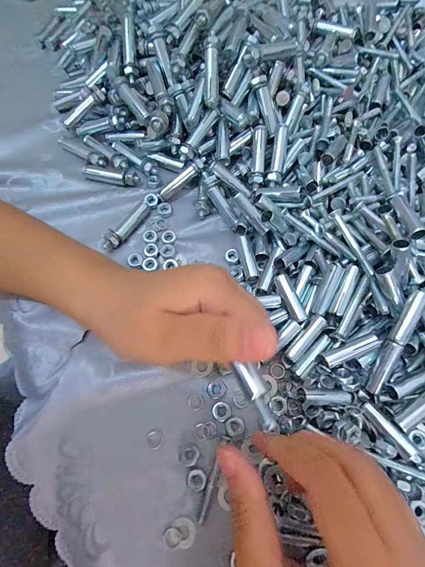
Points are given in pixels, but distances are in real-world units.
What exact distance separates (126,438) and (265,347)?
5.81 inches

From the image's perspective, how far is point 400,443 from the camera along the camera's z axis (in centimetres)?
20.0

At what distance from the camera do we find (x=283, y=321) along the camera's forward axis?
0.773ft

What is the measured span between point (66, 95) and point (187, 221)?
19.0cm

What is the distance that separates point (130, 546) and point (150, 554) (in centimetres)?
1.4

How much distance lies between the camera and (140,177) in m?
0.29

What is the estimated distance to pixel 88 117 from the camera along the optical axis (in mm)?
312

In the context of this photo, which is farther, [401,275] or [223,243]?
[223,243]

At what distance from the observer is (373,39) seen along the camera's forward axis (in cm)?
31.9

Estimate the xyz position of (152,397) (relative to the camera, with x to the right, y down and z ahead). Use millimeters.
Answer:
(-44, 84, 229)

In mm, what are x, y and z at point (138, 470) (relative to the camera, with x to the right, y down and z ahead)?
(-51, 129, 214)

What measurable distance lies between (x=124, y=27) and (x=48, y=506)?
387 mm

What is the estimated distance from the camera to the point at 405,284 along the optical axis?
0.734 feet

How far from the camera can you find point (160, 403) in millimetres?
227

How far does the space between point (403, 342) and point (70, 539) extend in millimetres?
263

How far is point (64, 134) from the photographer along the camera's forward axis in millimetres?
312

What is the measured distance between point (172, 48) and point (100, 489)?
0.36 m

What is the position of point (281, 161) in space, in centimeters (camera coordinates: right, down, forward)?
(6.1, -10.9, 27.6)

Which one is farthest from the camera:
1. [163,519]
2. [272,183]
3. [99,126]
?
[99,126]

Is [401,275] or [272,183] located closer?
[401,275]

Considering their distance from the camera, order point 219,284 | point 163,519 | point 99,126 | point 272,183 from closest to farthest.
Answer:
point 219,284 < point 163,519 < point 272,183 < point 99,126

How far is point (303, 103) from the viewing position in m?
0.28
